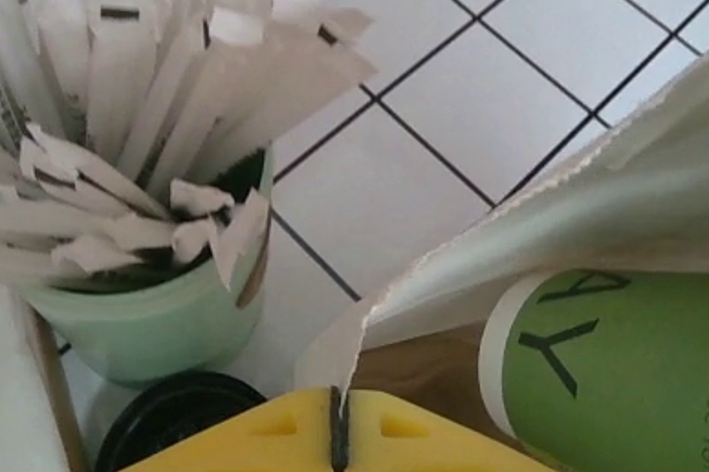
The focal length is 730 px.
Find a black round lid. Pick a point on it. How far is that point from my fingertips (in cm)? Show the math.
Where the fingertips would meet: pixel (340, 428), depth ≈ 9.4 cm
Black round lid: pixel (184, 403), depth ≈ 32.9 cm
Ahead = object depth - fingertip depth = 32.9 - 9.4 = 23.5 cm
Right of the fingertips ≈ -6.8 cm
Down from the fingertips ≈ 7.4 cm
Distance = √(ahead² + right² + down²) = √(23.5² + (-6.8)² + 7.4²) = 25.6 cm
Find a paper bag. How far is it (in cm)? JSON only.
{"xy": [660, 196], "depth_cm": 18.0}
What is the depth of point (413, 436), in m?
0.08
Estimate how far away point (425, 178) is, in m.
0.43
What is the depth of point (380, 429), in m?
0.08
